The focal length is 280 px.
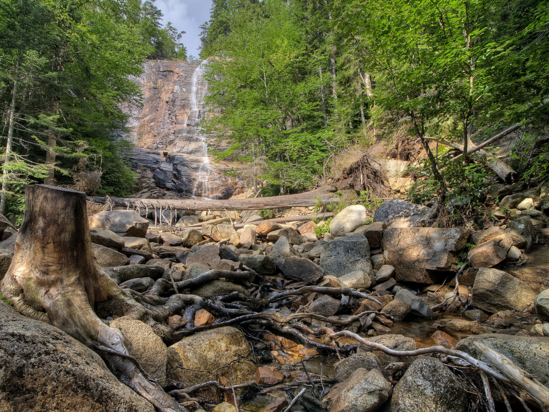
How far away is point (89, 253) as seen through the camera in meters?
2.63

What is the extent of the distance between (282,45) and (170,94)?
23.5 metres

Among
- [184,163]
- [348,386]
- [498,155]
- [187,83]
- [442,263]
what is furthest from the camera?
[187,83]

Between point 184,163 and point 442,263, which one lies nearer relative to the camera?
point 442,263

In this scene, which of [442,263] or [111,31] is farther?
[111,31]

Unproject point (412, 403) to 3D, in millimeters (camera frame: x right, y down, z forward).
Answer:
(1066, 1537, 2266)

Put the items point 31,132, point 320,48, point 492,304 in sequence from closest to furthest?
point 492,304 < point 31,132 < point 320,48

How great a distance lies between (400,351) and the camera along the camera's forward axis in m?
2.93

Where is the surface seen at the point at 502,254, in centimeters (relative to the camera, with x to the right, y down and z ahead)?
(416, 89, 544)

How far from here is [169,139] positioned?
31226mm

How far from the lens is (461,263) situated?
5.76 m

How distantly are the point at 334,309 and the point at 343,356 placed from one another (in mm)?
1161

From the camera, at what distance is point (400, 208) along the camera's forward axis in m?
7.63

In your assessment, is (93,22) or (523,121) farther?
(93,22)

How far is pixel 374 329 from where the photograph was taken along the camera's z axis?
4415mm

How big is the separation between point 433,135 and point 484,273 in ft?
12.2

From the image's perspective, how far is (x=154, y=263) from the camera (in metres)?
5.73

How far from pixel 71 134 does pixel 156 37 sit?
38553 millimetres

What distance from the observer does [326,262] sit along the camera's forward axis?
22.0ft

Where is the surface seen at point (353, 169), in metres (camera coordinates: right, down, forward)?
(3.19, -1.50, 11.79)

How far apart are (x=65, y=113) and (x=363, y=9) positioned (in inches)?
540

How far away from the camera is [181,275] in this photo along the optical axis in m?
5.15

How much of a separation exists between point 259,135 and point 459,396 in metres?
14.7
